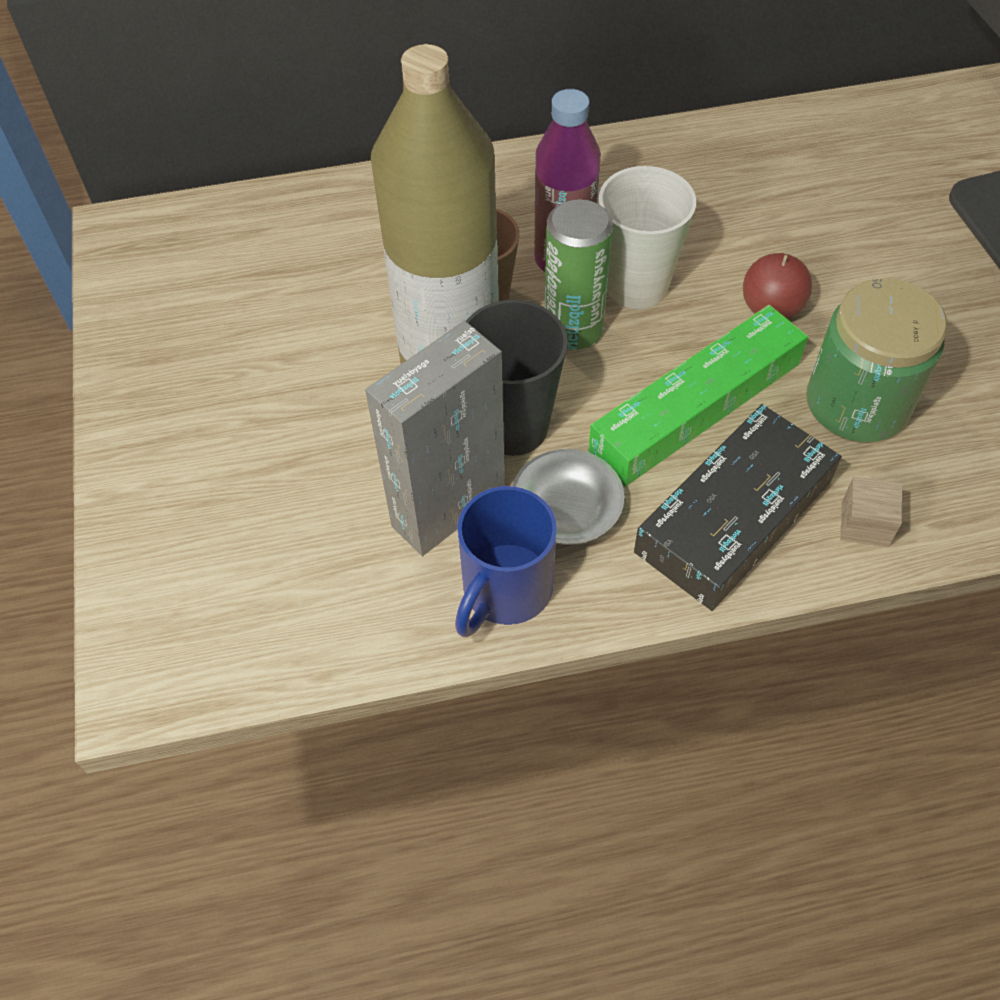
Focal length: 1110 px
Question: Estimate the depth separation of pixel <225, 224> relative to the jar near <876, 359>. In millimetres, please. Format: JSON
Answer: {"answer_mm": 237}

Question: Please tell me the depth of pixel <733, 206> as seen from the camera. In millimetres, please. Format: JSON
Answer: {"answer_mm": 1082}

Question: The bowl near <575, 492> and the box near <439, 433>: which is further from the camera? Format: JSON
Answer: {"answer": "bowl"}

Question: If I drew a straight line from the cup near <525, 358> to the bowl near <575, 492>, how long would it be (millimetres)? Format: JSON
Answer: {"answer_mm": 118}

Question: Depth estimate for the cup near <525, 358>, please. In millimetres, please. Format: JSON
Answer: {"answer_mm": 914}

Question: the depth at pixel <282, 256> (millimetres)? Format: JSON
Answer: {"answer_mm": 1056}

